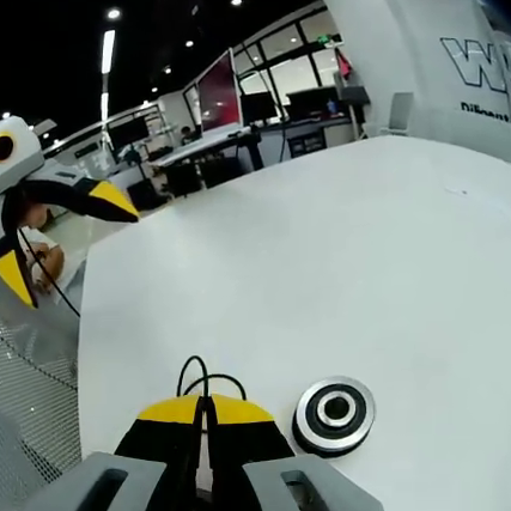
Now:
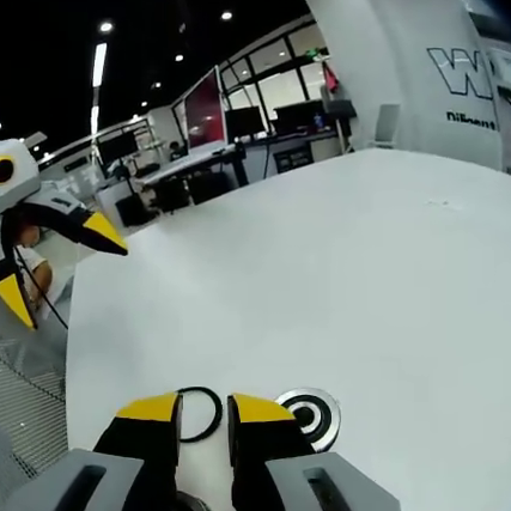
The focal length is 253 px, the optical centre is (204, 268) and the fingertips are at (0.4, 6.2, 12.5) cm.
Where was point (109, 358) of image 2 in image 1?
[124, 346]
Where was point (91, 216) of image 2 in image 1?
[98, 184]
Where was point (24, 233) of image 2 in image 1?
[29, 214]
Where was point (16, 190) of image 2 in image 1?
[17, 168]
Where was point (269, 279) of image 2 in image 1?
[290, 263]
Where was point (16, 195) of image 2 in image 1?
[17, 173]
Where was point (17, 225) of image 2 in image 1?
[21, 205]
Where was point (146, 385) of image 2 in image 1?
[164, 374]
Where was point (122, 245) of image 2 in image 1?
[132, 212]
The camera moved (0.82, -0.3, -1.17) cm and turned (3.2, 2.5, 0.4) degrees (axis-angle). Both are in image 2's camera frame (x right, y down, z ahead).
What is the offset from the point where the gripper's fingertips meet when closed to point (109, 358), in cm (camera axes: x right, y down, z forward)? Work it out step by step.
Same point in image 1: (124, 346)
Lens distortion: too large to triangulate
Depth by eye ≈ 22.1 cm
Right of the camera ≈ -9.1 cm
Down from the camera ≈ 8.6 cm
From the fingertips = (right, down, depth) − fingertips = (-9.1, 8.6, 22.1) − (0.4, 6.2, 12.5) = (-9.5, 2.4, 9.6) cm
If I closed now, would that point be between the fingertips? no
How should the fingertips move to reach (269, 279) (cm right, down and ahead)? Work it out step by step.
Same point in image 1: (290, 263)
Lens distortion: too large to triangulate
Depth by eye ≈ 25.5 cm
Right of the camera ≈ 6.8 cm
Down from the camera ≈ 1.1 cm
From the fingertips = (right, down, depth) − fingertips = (6.8, 1.1, 25.5) − (0.4, 6.2, 12.5) = (6.4, -5.1, 13.0) cm
If I closed now, would that point be between the fingertips? no
